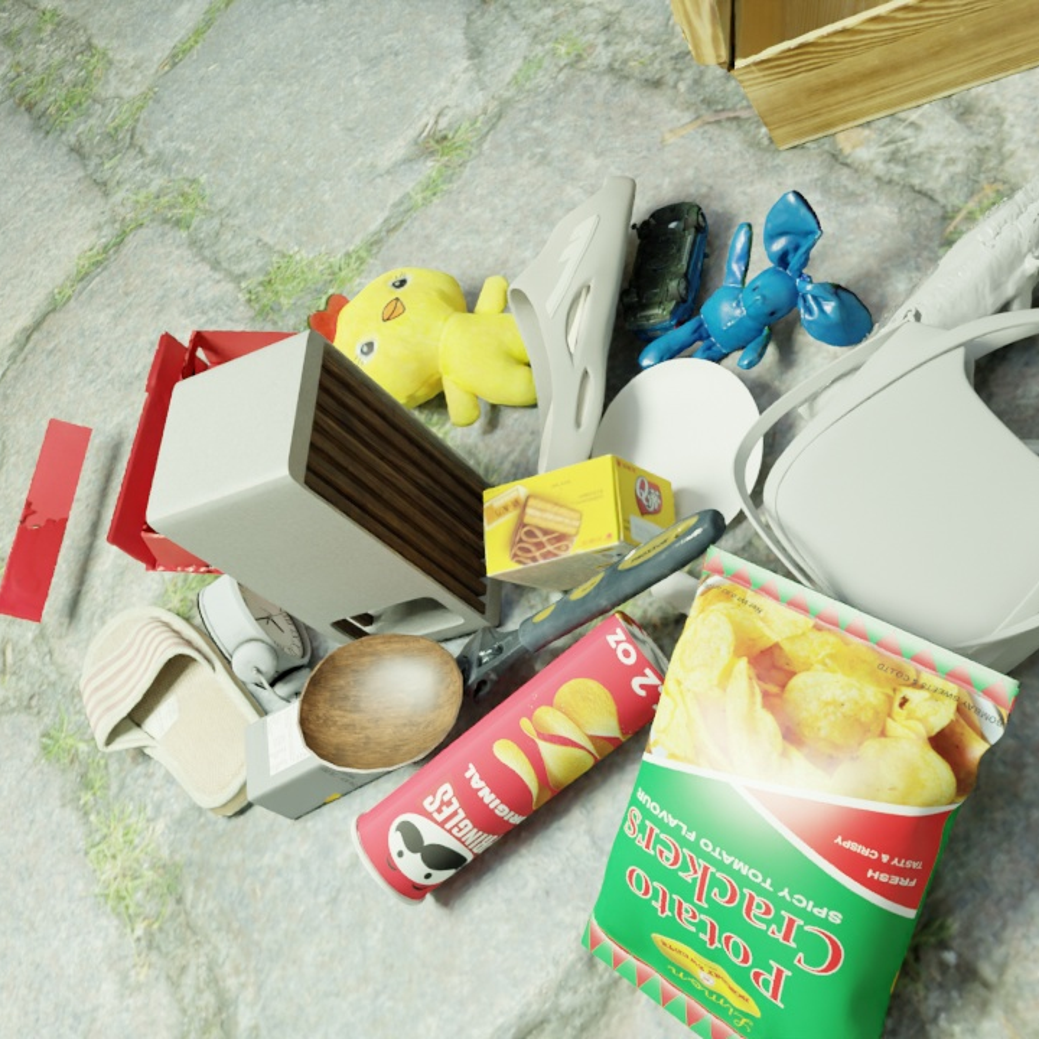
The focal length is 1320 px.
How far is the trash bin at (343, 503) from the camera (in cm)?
91.1
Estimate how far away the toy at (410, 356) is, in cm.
106.2
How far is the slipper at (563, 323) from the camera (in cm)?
97.1
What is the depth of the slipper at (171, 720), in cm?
105.4
